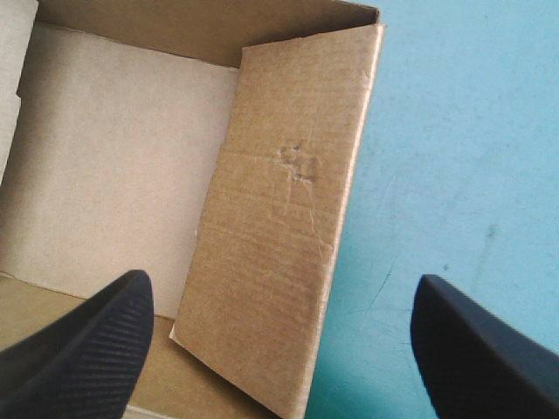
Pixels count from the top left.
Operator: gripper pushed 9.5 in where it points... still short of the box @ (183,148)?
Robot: No
